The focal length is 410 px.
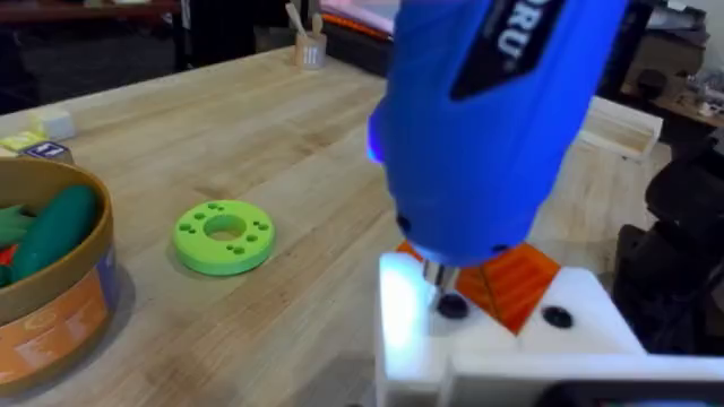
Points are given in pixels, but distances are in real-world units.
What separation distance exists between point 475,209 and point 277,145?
50.1cm

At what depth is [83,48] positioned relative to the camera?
2.877m

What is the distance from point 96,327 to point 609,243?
523mm

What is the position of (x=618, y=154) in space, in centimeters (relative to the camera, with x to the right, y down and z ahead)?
(44.8, -9.2, 71.2)

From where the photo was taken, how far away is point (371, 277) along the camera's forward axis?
386 mm

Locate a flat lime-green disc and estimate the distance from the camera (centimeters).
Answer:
(224, 235), 39.2 centimeters

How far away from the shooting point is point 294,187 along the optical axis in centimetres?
48.3

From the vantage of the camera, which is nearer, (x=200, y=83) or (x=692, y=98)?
(x=200, y=83)

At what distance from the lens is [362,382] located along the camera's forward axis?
0.987ft

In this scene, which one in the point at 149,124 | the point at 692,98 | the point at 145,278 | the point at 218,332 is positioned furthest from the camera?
the point at 692,98

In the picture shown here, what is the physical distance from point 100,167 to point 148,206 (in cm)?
9.3

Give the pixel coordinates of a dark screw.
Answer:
[451,305]

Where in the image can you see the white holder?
[497, 338]

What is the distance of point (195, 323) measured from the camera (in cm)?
31.8

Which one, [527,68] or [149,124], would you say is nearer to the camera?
[527,68]

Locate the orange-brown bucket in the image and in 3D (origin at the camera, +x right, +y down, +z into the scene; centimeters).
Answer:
(68, 305), at (-16.9, 5.7, 23.9)

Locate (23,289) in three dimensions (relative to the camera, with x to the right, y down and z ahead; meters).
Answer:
(-0.171, 0.042, 0.210)

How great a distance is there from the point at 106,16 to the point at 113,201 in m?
1.200

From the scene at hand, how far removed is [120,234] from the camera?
380mm

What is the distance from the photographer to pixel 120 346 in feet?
0.964

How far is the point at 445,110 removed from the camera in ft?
0.228
